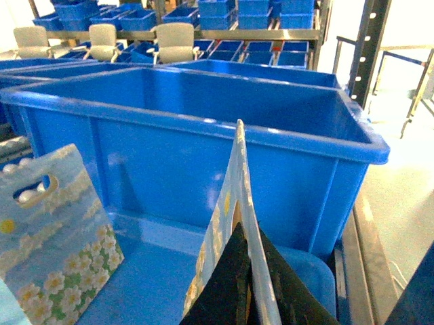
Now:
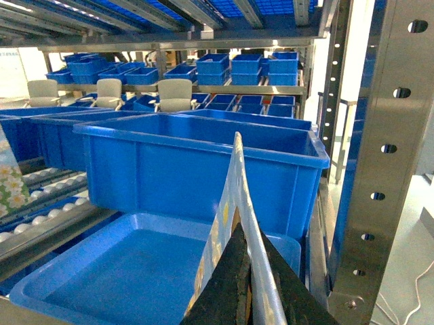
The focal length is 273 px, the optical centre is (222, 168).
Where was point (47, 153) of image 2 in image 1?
[13, 119]
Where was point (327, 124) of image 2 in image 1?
[358, 78]
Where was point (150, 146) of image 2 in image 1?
[112, 123]
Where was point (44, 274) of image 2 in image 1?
out of view
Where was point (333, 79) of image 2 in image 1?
[373, 16]
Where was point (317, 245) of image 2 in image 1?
[356, 271]
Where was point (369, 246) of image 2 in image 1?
out of view
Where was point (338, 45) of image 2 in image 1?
out of view
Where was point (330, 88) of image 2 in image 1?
[367, 29]
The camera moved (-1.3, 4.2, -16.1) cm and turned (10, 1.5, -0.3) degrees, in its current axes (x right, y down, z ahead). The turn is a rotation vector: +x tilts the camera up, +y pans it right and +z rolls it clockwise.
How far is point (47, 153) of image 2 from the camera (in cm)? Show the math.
In image 1: (13, 119)
Lens distortion: small
Corrected for the turn = (13, 119) rotated by (-10, -1.5, 0.3) degrees = (5, 166)
Disparity in x = 5 - 47 = -42 px
Pixels from centre = 5 - 222 = -217 px
Depth = (focal length * move right - pixels from centre * move ahead) / disparity = (273 * (-1.3) - (-217) * (-16.1)) / (-42) = (-354.9 - 3493.7) / (-42) = -3848.6 / (-42) = 91.6 cm
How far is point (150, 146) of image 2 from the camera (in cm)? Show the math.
In image 1: (112, 123)
Lens distortion: small
Corrected for the turn = (112, 123) rotated by (-10, -1.5, 0.3) degrees = (105, 170)
Disparity in x = 105 - 150 = -45 px
Pixels from centre = 105 - 222 = -117 px
Depth = (focal length * move right - pixels from centre * move ahead) / disparity = (273 * (-1.3) - (-117) * (-16.1)) / (-45) = (-354.9 - 1883.7) / (-45) = -2238.6 / (-45) = 49.7 cm
